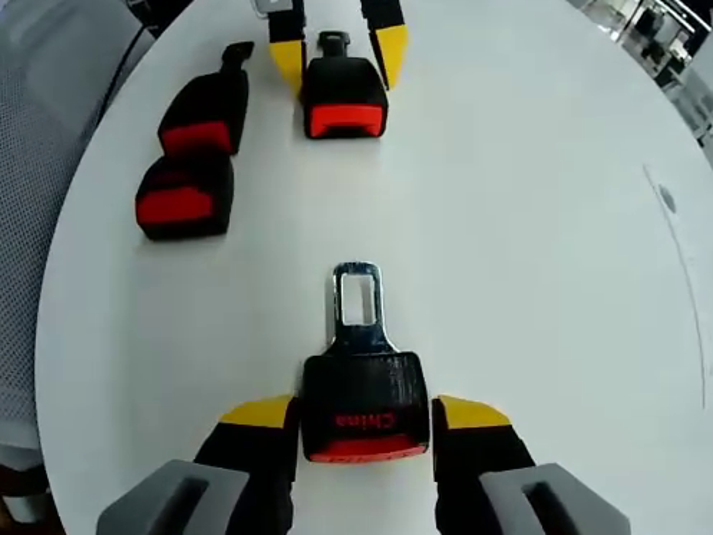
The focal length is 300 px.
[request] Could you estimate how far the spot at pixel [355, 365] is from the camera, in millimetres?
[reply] 120
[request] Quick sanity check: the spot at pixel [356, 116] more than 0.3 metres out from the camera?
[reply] No.
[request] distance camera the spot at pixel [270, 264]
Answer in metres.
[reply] 0.156
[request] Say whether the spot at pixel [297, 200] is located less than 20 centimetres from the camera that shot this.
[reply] Yes.
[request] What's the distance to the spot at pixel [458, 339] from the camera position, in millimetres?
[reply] 152
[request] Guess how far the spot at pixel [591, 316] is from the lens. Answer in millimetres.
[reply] 164
